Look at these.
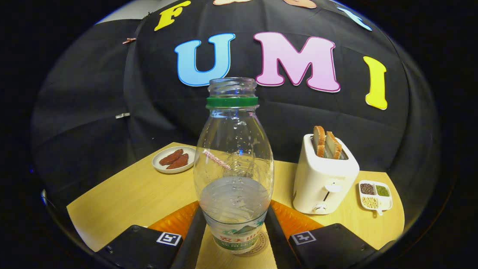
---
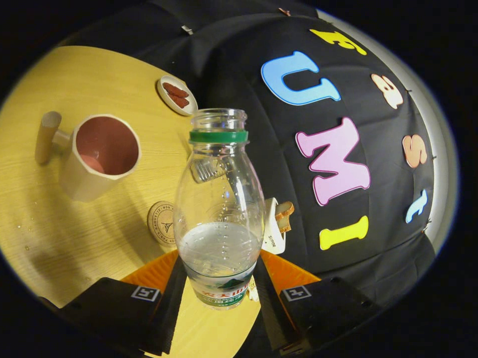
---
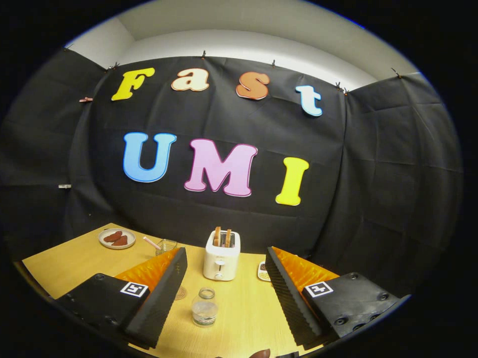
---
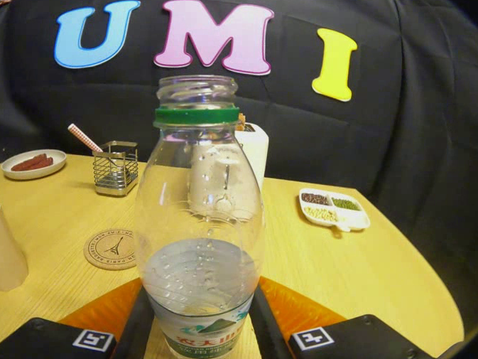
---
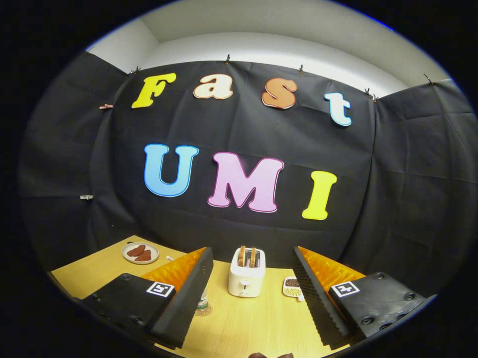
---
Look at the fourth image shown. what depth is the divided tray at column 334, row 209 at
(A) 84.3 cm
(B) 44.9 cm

(B)

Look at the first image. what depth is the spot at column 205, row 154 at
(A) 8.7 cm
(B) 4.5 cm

(A)

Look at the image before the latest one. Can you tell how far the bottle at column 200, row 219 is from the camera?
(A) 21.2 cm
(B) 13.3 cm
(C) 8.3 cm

(C)

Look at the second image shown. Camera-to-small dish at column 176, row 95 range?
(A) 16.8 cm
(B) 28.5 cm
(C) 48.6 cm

(C)

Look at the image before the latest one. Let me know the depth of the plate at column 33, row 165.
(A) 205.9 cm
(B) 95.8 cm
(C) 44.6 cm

(C)

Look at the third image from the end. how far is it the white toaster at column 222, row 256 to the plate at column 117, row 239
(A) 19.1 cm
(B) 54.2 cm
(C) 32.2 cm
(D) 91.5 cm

(B)

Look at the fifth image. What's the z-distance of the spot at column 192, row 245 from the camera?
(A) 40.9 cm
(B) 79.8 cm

(B)

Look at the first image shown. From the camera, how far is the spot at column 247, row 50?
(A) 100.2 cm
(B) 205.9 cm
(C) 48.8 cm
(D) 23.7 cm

(C)

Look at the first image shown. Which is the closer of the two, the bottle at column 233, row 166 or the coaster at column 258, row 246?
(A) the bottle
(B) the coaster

(A)

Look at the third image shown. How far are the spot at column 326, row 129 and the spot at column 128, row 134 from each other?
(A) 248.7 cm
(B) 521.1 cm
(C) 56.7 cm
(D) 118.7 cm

(D)

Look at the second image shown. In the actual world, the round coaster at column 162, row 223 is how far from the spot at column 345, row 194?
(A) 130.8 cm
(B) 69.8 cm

(B)

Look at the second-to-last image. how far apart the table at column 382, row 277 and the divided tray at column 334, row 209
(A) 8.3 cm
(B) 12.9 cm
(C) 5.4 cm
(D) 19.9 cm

(D)

